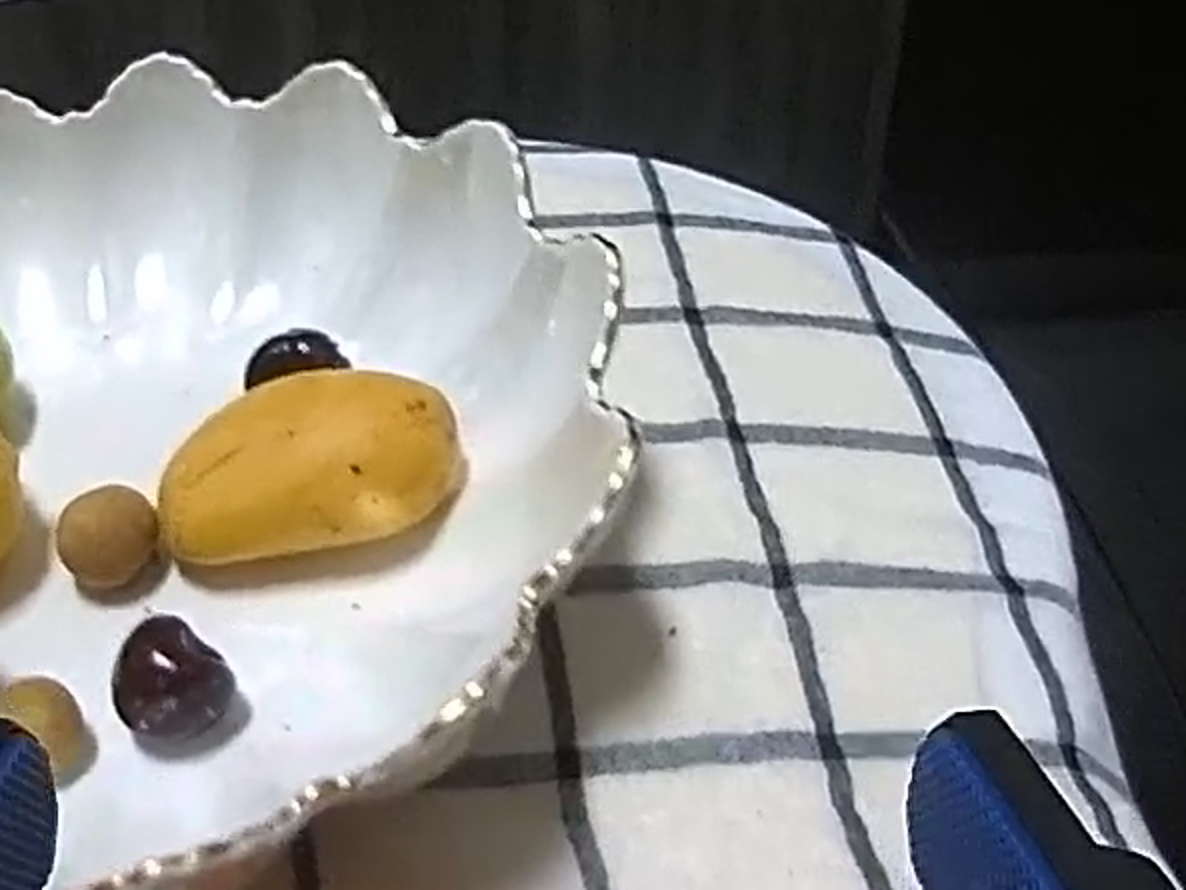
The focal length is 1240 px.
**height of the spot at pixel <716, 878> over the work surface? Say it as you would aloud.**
zero millimetres

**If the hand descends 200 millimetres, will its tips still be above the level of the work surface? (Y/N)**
N

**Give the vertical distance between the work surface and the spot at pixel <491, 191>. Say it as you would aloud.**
sixty-three millimetres

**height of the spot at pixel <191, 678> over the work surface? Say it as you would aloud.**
twenty-six millimetres

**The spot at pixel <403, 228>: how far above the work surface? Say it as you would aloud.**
forty-three millimetres

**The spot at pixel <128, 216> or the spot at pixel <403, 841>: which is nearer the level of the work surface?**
the spot at pixel <403, 841>

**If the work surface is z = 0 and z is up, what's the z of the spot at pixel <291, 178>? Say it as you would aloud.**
forty-five millimetres

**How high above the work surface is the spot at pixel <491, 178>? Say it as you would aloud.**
sixty-six millimetres

